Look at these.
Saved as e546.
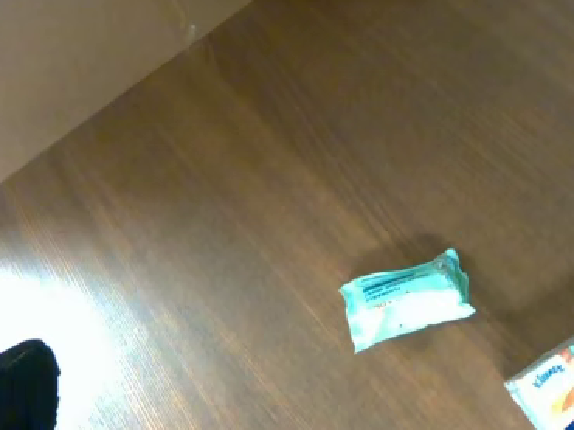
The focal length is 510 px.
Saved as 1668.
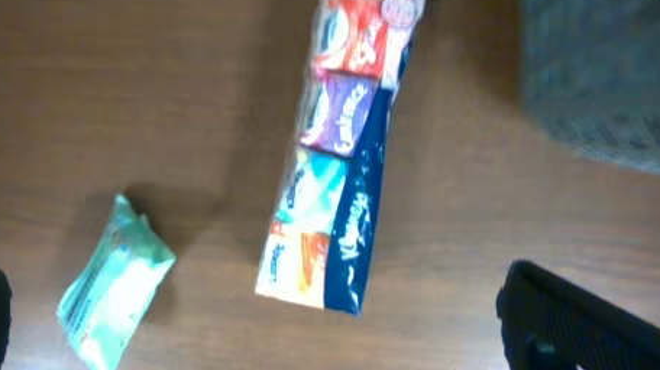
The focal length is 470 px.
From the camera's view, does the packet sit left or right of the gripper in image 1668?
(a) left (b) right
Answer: a
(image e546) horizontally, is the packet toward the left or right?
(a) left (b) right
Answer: b
